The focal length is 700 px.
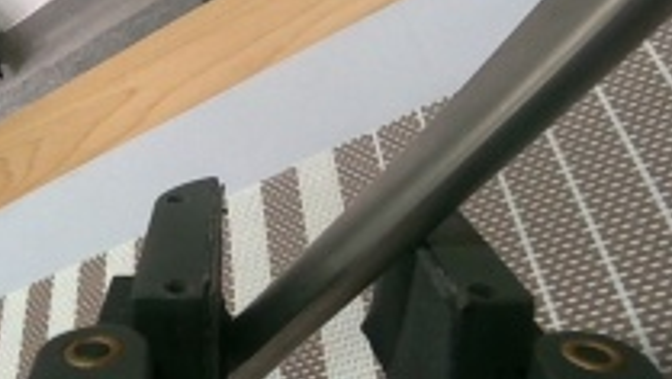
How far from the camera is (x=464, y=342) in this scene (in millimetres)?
76

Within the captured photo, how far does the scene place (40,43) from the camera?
5.861 ft

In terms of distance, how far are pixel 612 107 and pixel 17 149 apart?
0.258m

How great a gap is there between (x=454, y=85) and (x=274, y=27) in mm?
104

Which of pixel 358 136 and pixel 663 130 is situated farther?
pixel 358 136

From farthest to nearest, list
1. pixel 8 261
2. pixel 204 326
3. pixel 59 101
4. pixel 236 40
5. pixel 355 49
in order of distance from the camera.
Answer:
pixel 59 101 > pixel 236 40 > pixel 8 261 > pixel 355 49 > pixel 204 326

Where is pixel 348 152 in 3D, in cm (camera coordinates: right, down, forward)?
(0.3, -1.0, 18.9)

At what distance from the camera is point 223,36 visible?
280 millimetres

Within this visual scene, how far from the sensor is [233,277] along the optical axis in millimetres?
184

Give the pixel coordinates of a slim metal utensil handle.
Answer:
(525, 72)

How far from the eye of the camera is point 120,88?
11.68 inches

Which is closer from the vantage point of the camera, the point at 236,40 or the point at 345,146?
the point at 345,146

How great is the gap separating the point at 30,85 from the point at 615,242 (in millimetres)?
1779

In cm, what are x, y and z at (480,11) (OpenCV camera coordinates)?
(3.8, -4.8, 19.5)

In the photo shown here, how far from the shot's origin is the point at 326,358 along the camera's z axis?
159 mm

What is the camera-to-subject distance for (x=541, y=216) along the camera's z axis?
15.5 cm

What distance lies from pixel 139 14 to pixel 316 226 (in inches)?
60.69

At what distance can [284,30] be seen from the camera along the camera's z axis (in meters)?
0.262
